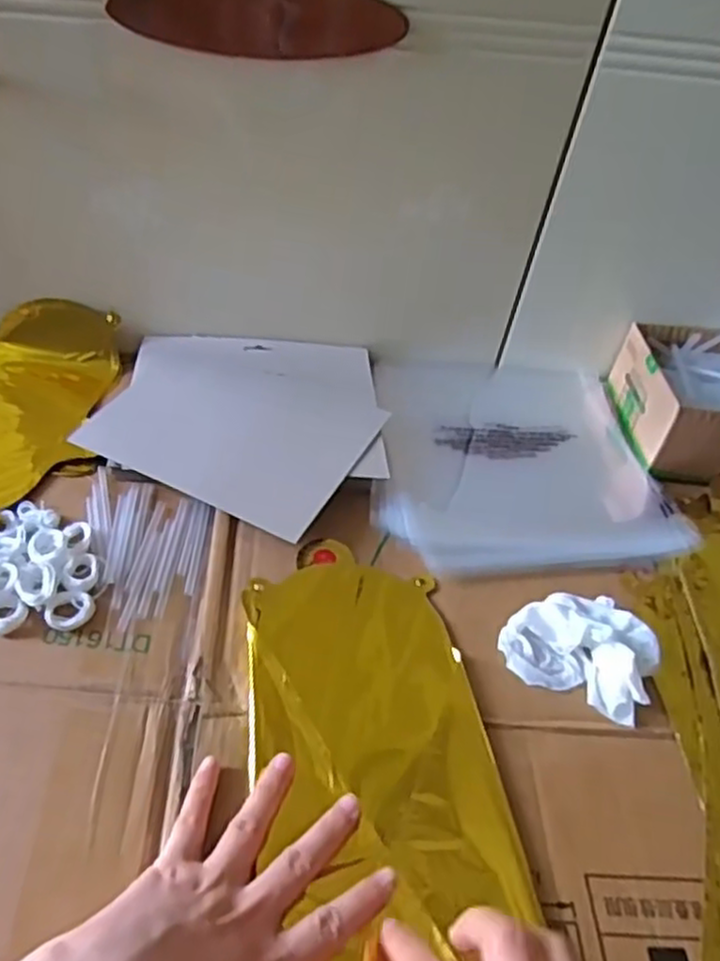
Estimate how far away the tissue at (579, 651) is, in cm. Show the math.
Edge pixels: (498, 636), (650, 703)
Physical size: about 10.2 cm
Size in the image = sqrt((650 - 498)^2 + (703 - 636)^2) = 166 px
Focal length: about 740 px
Depth = focal length * physical size / size in the image = 740 * 10.2 / 166 = 45.5 cm
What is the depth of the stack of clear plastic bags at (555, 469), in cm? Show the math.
Edge pixels: (373, 519), (692, 524)
Physical size: about 25.3 cm
Size in the image = sqrt((692 - 373)^2 + (524 - 519)^2) = 319 px
Depth = focal length * physical size / size in the image = 740 * 25.3 / 319 = 58.7 cm
